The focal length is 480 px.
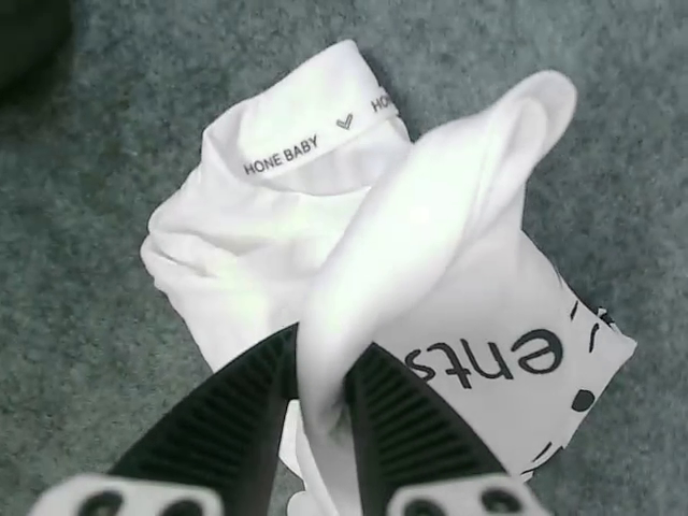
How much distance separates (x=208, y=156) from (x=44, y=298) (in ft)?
0.280

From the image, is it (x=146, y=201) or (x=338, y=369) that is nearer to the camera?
(x=338, y=369)

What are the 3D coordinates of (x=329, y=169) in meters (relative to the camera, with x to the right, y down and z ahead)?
(-0.008, -0.029, 0.156)

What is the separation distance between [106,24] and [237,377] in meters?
0.132

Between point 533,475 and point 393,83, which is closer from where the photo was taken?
point 393,83

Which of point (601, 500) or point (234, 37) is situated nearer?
point (234, 37)

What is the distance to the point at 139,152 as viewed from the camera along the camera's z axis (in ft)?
0.561

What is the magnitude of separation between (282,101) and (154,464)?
116 mm

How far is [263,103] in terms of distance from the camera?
6.24 inches

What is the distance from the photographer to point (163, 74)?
0.549ft

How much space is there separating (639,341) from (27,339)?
244 millimetres

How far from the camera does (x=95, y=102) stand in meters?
0.167

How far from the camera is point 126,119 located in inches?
6.64

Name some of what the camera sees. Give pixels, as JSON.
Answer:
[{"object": "white shirt", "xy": [238, 269]}, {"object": "black line drawing", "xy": [582, 400]}]

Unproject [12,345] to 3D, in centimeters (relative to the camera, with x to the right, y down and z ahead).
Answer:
(-12.8, 3.3, 18.2)

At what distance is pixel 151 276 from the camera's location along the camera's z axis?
181 mm

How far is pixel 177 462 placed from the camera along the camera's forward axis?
82 millimetres

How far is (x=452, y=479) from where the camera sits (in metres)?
0.080
